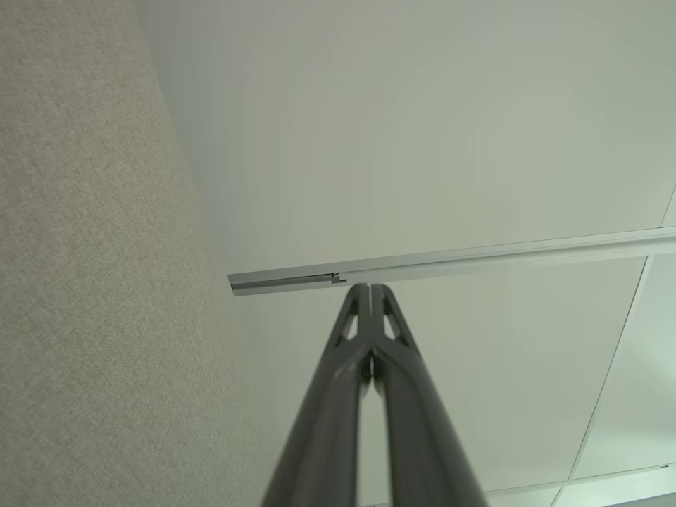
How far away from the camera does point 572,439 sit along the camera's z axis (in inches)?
38.94

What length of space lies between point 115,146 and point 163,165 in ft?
0.21

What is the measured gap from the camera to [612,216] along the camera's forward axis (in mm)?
636

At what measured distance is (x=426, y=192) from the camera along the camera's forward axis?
665 millimetres

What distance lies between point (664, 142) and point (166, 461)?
0.84m

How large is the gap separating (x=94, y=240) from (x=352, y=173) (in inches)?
18.93

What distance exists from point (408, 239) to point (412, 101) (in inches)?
10.84

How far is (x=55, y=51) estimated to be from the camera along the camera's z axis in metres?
0.21

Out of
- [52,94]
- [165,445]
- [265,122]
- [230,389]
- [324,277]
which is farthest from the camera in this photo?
[324,277]

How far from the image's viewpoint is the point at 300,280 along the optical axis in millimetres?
788

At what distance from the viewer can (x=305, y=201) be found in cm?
68.1

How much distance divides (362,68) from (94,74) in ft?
1.35

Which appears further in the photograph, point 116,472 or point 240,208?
point 240,208

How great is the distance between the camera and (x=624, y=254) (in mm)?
654

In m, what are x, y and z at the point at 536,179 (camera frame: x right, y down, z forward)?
(0.379, -0.141, 0.622)

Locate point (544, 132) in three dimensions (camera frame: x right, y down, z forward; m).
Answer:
(0.369, -0.217, 0.576)

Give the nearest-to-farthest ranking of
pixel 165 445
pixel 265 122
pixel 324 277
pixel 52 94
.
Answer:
pixel 52 94 < pixel 165 445 < pixel 265 122 < pixel 324 277

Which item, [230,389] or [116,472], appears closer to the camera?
[116,472]

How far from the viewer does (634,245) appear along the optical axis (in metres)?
0.64

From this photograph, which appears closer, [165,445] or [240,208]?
[165,445]

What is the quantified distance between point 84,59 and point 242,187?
1.425ft

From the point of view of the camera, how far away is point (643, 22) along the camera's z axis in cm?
45.8

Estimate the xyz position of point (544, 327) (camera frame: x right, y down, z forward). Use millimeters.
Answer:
(487, 176, 772)
